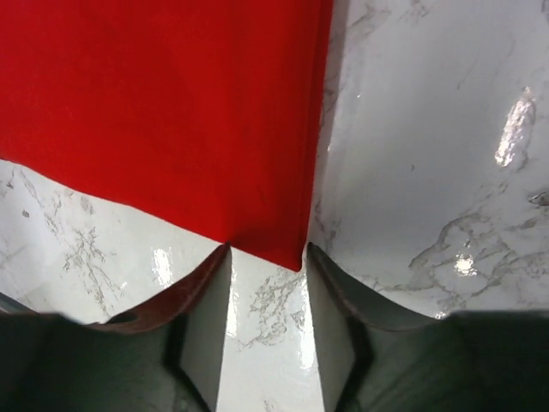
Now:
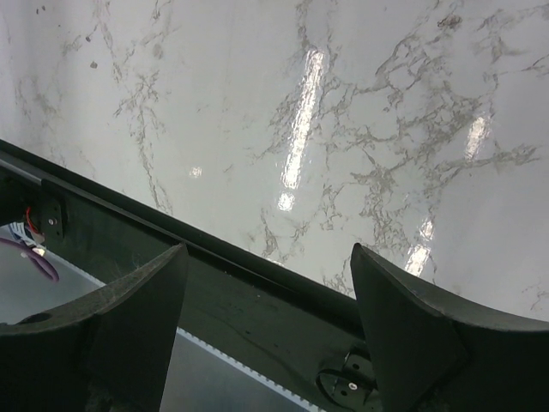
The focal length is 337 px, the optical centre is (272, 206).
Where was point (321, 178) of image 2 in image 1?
hidden
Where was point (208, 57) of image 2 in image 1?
[147, 218]
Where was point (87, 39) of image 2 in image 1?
[9, 185]
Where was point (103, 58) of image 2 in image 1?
[32, 207]
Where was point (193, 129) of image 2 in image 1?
hidden
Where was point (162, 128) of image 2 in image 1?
[119, 291]
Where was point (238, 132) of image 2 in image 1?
hidden
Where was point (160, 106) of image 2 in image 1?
[109, 268]
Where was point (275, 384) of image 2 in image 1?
out of view
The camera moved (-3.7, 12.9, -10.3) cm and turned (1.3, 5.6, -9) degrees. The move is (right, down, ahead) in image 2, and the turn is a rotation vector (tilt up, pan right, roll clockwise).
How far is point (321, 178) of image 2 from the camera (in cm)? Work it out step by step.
Same point in image 1: hidden, so can't triangulate
Estimated depth ≈ 28.5 cm
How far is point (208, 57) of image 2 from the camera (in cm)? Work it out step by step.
Same point in image 1: (147, 218)
Lens distortion: small
With the camera's turn undone = (147, 218) rotated by (-1.3, -5.6, 9) degrees = (107, 203)
Disparity in y = 203 − 57 = 146 px
Pixels from centre = 203 − 206 = -3 px
Depth = (focal length × move down − pixels from centre × move ahead) ÷ disparity = (337 × 12.9 − (-3) × (-10.3)) ÷ 146 = (4347.3 − 30.9) ÷ 146 = 4316.4 ÷ 146 = 29.6 cm
